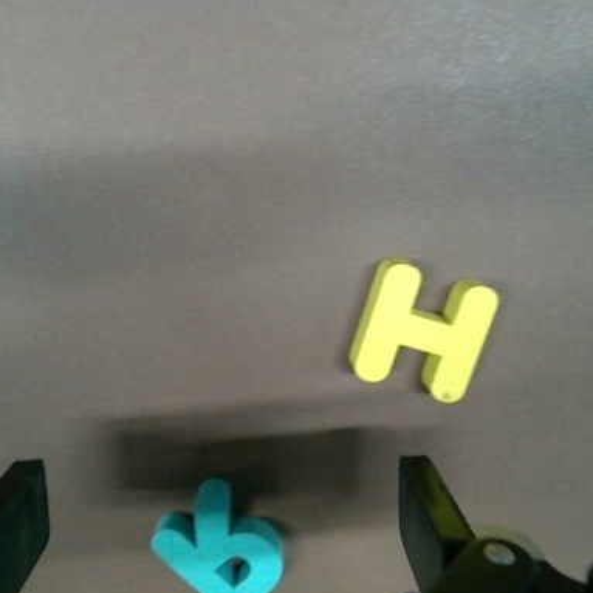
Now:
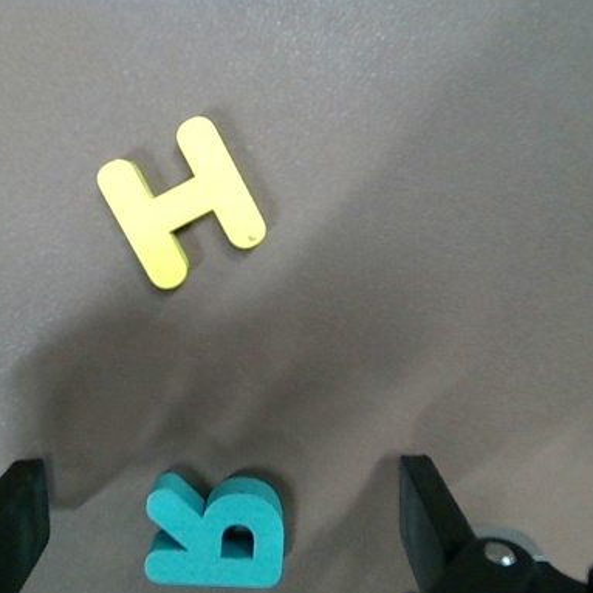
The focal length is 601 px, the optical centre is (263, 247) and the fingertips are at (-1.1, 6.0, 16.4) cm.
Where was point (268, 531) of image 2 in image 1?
[266, 562]
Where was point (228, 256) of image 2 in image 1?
[411, 389]
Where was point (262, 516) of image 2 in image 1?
[261, 551]
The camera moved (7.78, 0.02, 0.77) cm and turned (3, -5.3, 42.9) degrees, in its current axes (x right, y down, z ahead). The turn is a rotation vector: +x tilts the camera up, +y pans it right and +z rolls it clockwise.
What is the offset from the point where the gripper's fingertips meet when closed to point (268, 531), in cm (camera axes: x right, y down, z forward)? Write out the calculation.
Same point in image 1: (266, 562)
Lens distortion: small
Corrected for the turn = (266, 562) rotated by (-3, 5.3, -42.9) degrees = (554, 496)
Parallax in x = 554 − 268 = 286 px
Pixels from centre = 554 − 263 = 291 px
Depth = (focal length × move right − pixels from centre × move ahead) / parallax = (601 × 7.78 − 291 × 0.77) / 286 = (4675.78 − 224.07) / 286 = 4451.71 / 286 = 15.6 cm
Right of the camera = (x − centre x) × depth / focal length = (268 − 263) × 15.6 / 601 = 0.1 cm
Down from the camera = (y − centre y) × depth / focal length = (531 − 247) × 15.6 / 601 = 7.4 cm
From the fingertips = (right, down, depth) − fingertips = (0.1, 7.4, 15.6) − (-1.1, 6.0, 16.4) = (1.2, 1.4, -0.8) cm
Is that point where the fingertips would close? maybe
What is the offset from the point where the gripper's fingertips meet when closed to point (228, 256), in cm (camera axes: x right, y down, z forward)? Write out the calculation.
Same point in image 1: (411, 389)
Lens distortion: small
Corrected for the turn = (411, 389) rotated by (-3, 5.3, -42.9) degrees = (540, 259)
Parallax in x = 540 − 228 = 312 px
Pixels from centre = 540 − 263 = 277 px
Depth = (focal length × move right − pixels from centre × move ahead) / parallax = (601 × 7.78 − 277 × 0.77) / 312 = (4675.78 − 213.29) / 312 = 4462.49 / 312 = 14.3 cm
Right of the camera = (x − centre x) × depth / focal length = (228 − 263) × 14.3 / 601 = -0.8 cm
Down from the camera = (y − centre y) × depth / focal length = (256 − 247) × 14.3 / 601 = 0.2 cm
From the fingertips = (right, down, depth) − fingertips = (-0.8, 0.2, 14.3) − (-1.1, 6.0, 16.4) = (0.3, -5.8, -2.1) cm
Is that point where the fingertips would close? no
